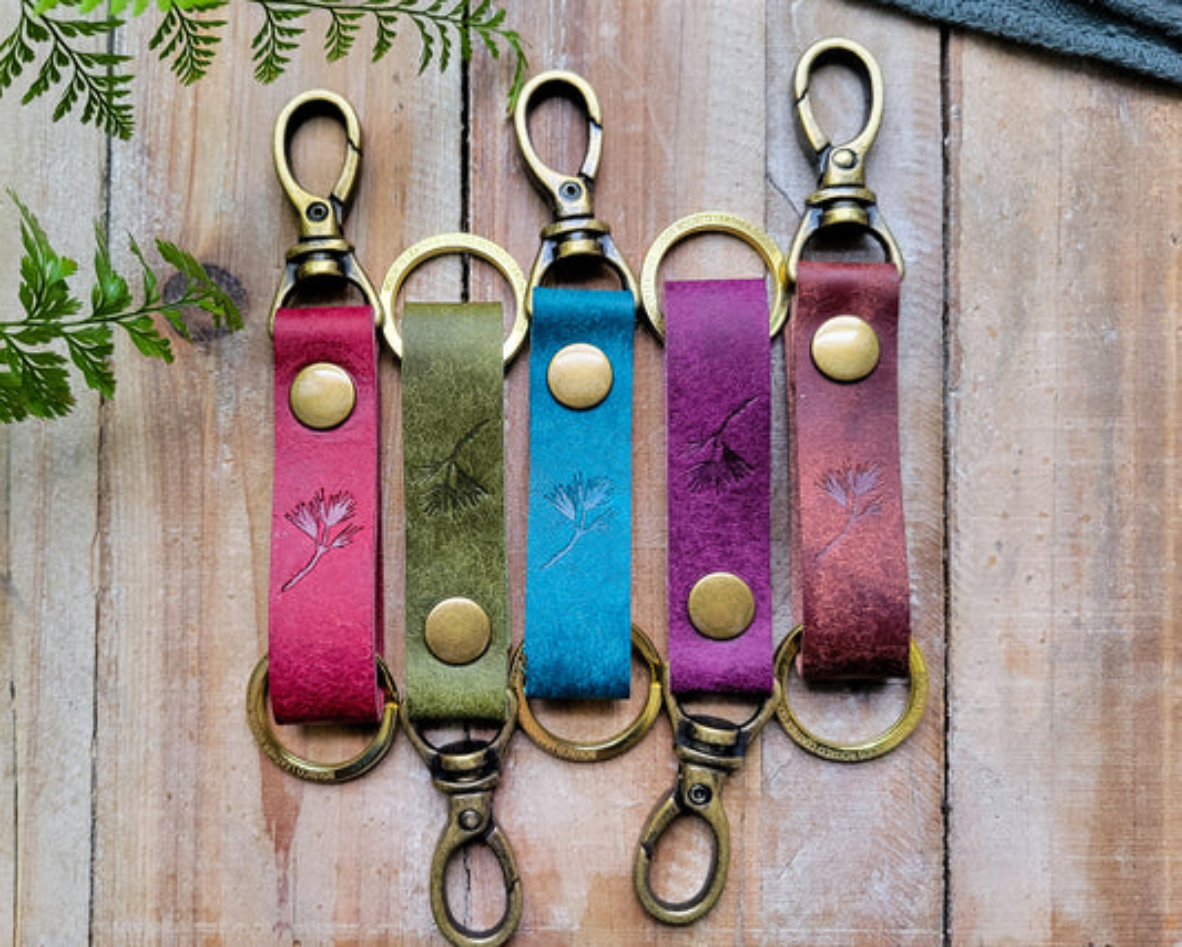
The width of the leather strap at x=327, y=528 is 22 millimetres.
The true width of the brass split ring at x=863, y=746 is 30 millimetres.
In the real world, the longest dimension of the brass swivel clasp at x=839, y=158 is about 53 millimetres.
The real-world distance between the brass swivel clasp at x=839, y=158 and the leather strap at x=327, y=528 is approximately 135 millimetres.
